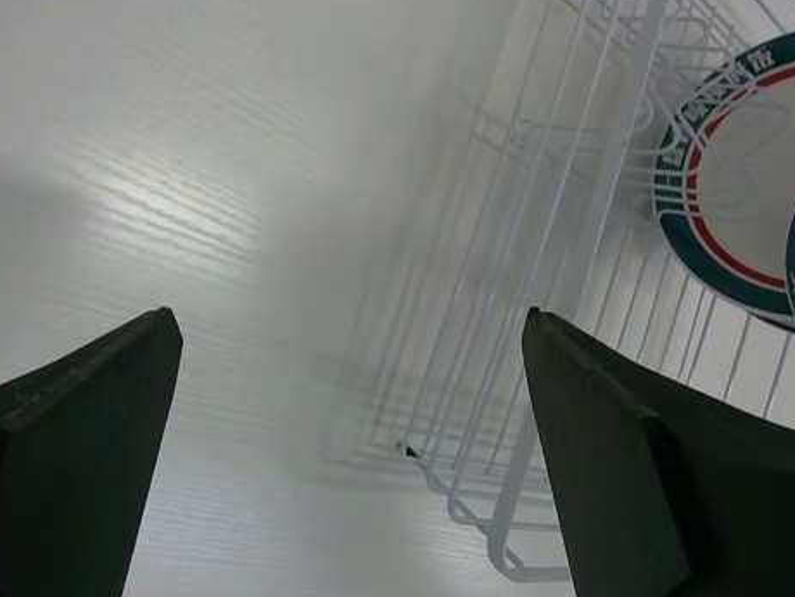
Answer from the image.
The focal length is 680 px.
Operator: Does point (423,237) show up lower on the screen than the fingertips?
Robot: No.
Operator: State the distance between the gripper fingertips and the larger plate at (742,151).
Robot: Approx. 42.6 cm.
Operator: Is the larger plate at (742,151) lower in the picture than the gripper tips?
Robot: No.
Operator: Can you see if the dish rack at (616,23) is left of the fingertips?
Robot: No.
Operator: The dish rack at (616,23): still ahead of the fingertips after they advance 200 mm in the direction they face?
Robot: Yes.
